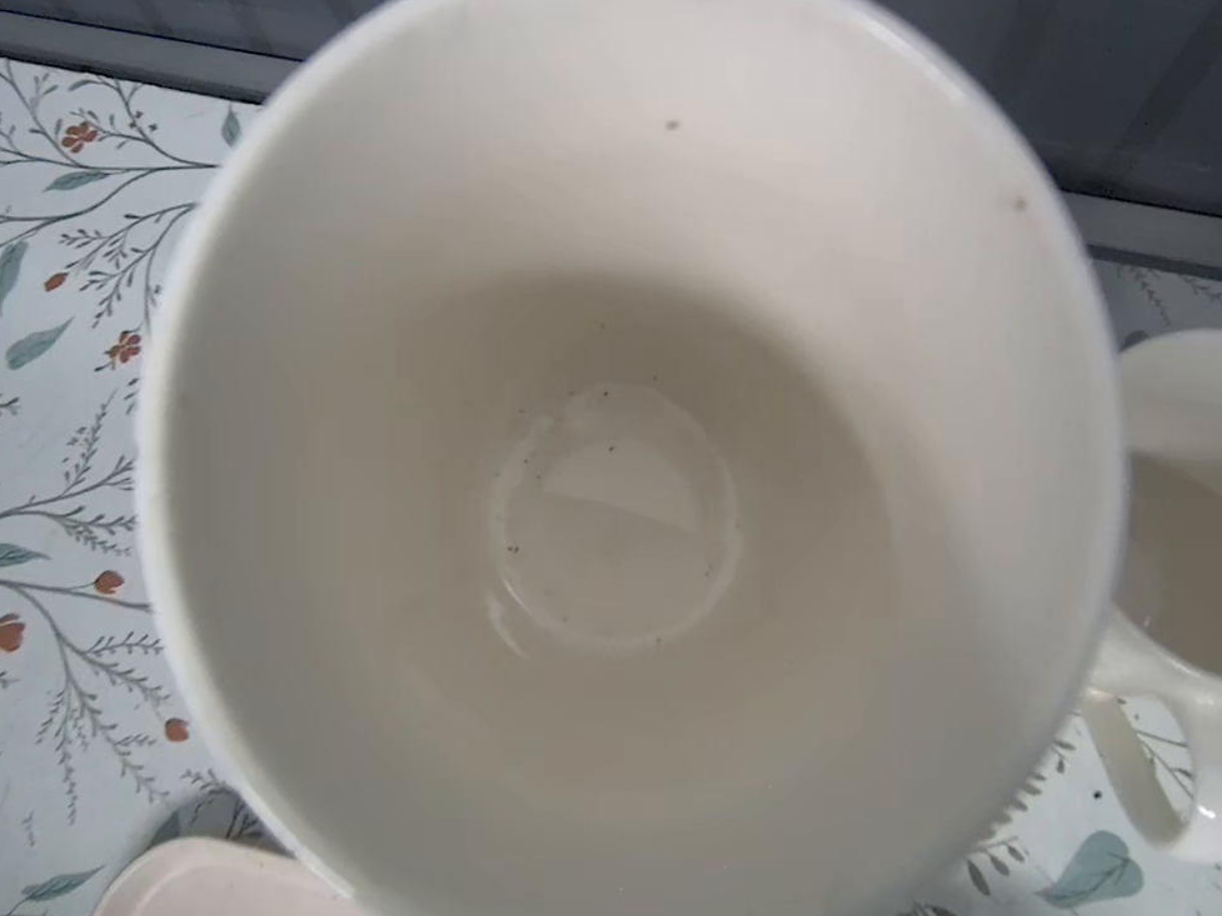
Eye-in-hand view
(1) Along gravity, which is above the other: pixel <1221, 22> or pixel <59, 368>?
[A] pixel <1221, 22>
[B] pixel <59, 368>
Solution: A
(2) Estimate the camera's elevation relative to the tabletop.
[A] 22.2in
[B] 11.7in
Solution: B
